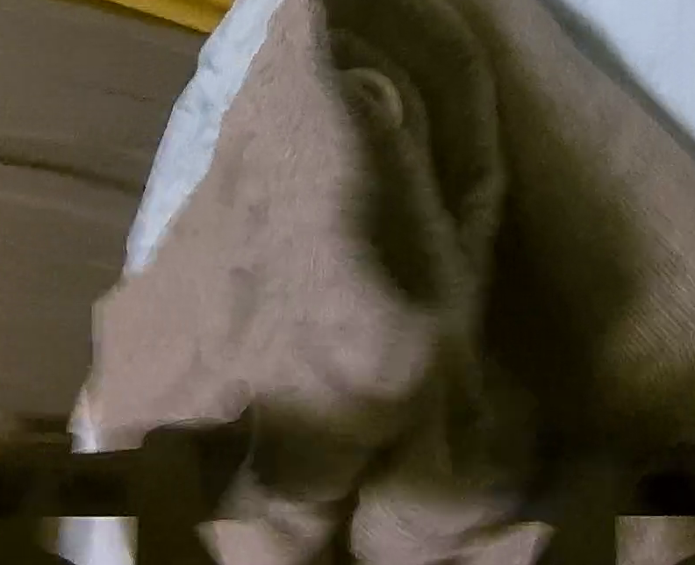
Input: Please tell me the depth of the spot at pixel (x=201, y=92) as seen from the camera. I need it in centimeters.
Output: Approximately 60.2 cm.
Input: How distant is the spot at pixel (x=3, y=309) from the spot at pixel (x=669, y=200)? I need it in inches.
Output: ~67.2 in
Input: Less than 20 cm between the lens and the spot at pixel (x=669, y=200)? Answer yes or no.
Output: Yes.
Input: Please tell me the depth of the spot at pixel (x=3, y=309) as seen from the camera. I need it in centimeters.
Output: Maybe 153.5 cm.
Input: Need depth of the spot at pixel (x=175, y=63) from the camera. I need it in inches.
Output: Estimated at 48.5 in.
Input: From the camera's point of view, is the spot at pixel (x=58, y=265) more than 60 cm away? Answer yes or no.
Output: Yes.
